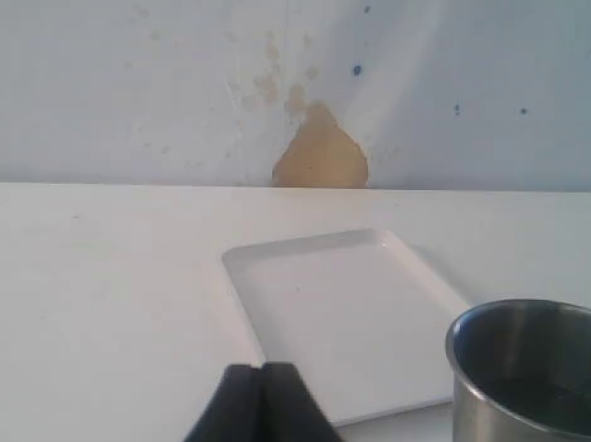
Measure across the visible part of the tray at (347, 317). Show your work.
Physical span ≈ 17.3 cm
Edges: (259, 343), (460, 298)
Span in the image = √((460 - 259)² + (343 - 298)²) = 206 px
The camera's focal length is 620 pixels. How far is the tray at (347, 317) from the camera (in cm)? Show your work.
Depth = focal length · physical span / span in the image = 620 · 17.3 / 206 = 52.1 cm
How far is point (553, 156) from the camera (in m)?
0.743
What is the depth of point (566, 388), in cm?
28.9
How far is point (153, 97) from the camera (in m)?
0.736
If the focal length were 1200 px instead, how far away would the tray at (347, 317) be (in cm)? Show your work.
Depth = focal length · physical span / span in the image = 1200 · 17.3 / 206 = 100.8 cm
